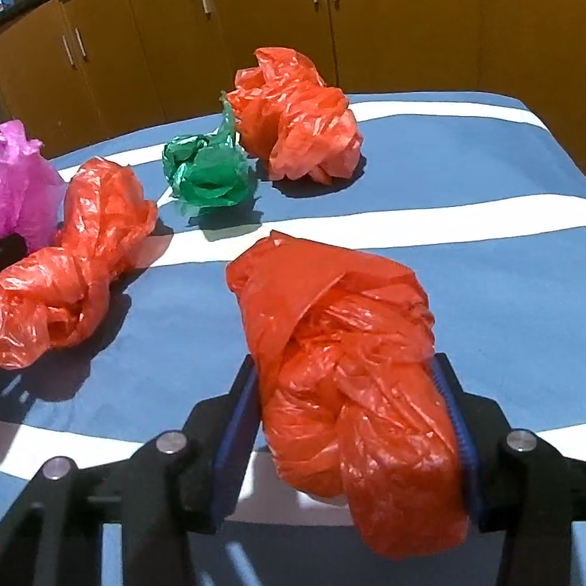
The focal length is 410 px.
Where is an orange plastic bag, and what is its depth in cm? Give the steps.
Pixel: (336, 325)
Edges: (262, 414), (429, 373)
Apparent size = √((429 − 262)² + (414 − 373)²) = 172 px
True size ≈ 4.4 cm
Depth = focal length × true size ÷ apparent size = 410 × 4.4 ÷ 172 = 10.5 cm
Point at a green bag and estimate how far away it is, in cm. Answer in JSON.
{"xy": [204, 167], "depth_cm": 21.0}
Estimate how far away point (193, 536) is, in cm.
11.2
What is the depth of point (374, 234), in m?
0.210
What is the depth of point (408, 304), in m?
0.119
